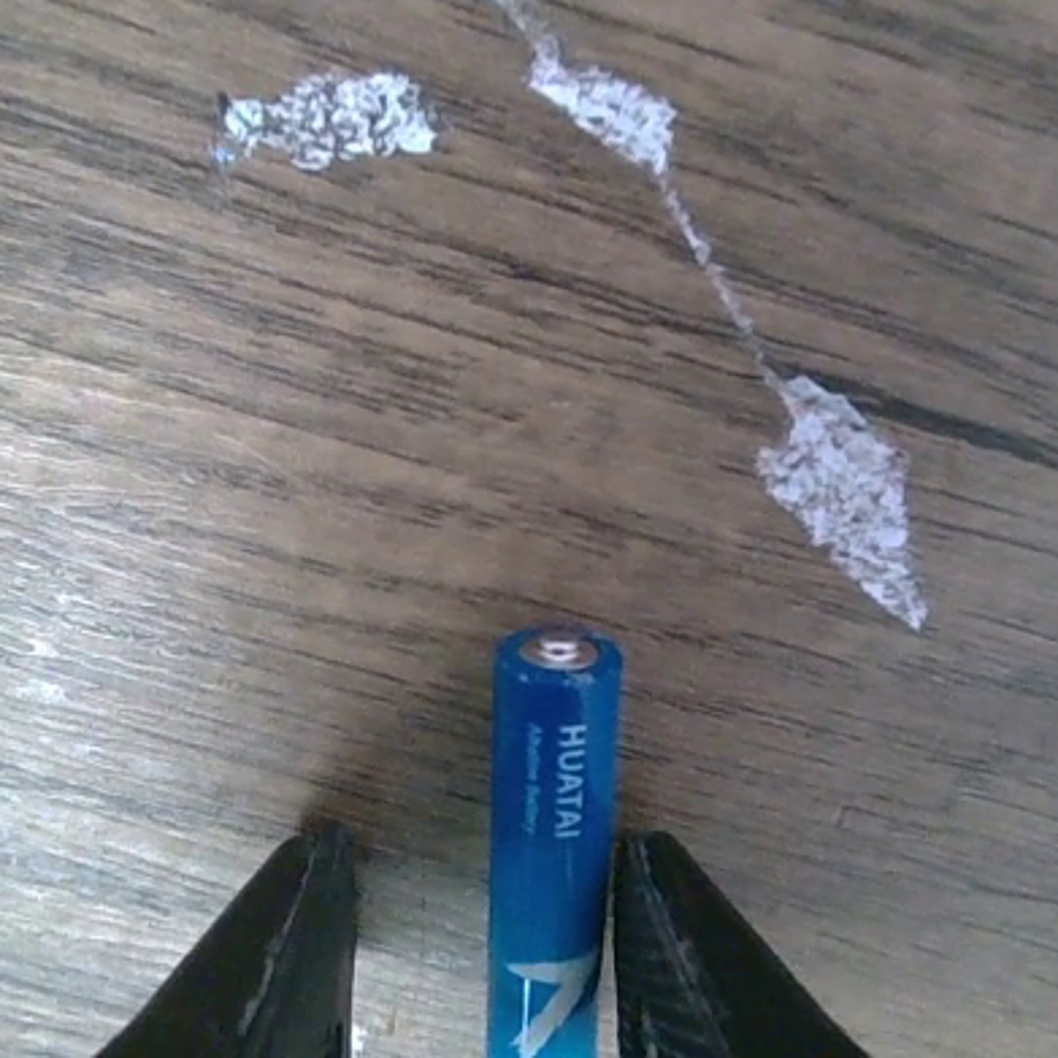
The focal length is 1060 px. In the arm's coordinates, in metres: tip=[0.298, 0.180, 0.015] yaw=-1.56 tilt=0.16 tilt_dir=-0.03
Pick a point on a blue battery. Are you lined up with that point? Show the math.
Blue battery: at (556, 685)
Spot straight below the gripper: (504, 897)
Error right in the picture ≈ 0.003 m
Error up in the picture ≈ 0.024 m
Picture right, in the arm's axes = (cos(yaw), sin(yaw)) = (cos(-1.56), sin(-1.56)) = (0.011, -1.000)
Picture up, in the arm's axes = (-sin(yaw), cos(yaw)) = (1.000, 0.011)
Move = error right × picture right + error up × picture up = 0.003 × (0.011, -1.000) + 0.024 × (1.000, 0.011) = (0.024, -0.003) m
New position = tip + move = (0.298, 0.180) + (0.024, -0.003) = (0.322, 0.177) m
Distance to move = √(0.024² + (-0.003)²) = 0.024 m
Lined up (within 0.02 m)? 0.024 ≥ 0.02, so no
